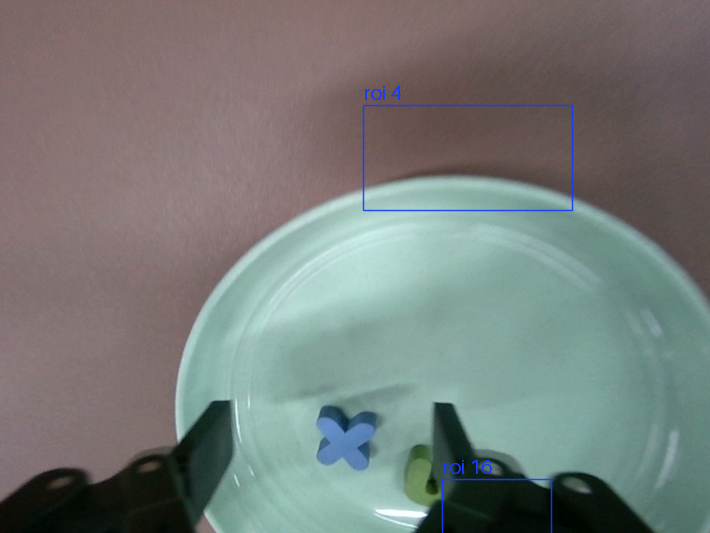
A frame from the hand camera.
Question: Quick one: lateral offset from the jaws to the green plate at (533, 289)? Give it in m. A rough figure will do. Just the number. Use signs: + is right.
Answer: +0.07

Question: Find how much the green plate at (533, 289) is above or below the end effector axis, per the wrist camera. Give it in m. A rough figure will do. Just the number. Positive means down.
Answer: -0.06

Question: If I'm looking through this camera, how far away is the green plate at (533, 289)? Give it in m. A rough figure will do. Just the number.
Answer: 0.16

